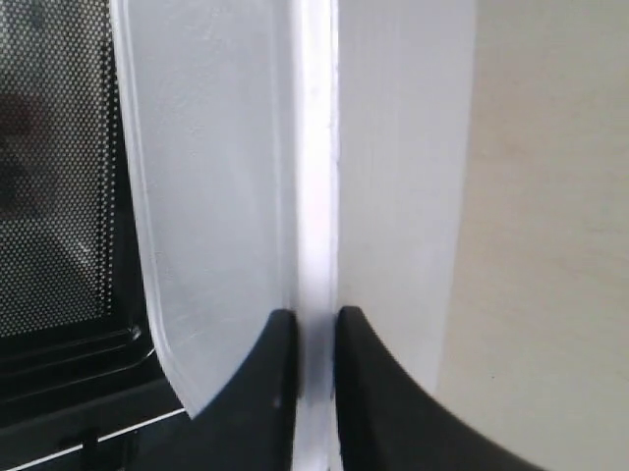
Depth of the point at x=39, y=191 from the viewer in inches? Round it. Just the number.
10
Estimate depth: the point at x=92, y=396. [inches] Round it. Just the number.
11
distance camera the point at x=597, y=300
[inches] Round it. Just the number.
6
